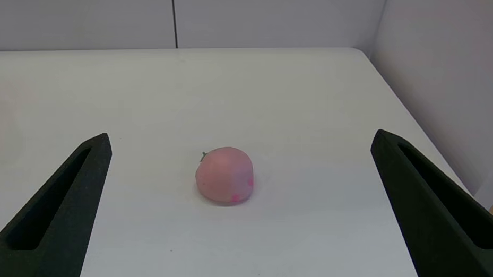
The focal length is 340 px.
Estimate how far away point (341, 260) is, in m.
0.31
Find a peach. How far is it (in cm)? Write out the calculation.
Pixel: (223, 175)
Edge pixels: (195, 174), (253, 174)
Size in pixels = 253 − 195 = 58 px
True size ≈ 5.9 cm
Distance = focal length × true size ÷ size in pixels = 340 × 5.9 ÷ 58 = 34.6 cm
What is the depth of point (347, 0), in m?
0.62
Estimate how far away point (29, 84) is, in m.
0.60
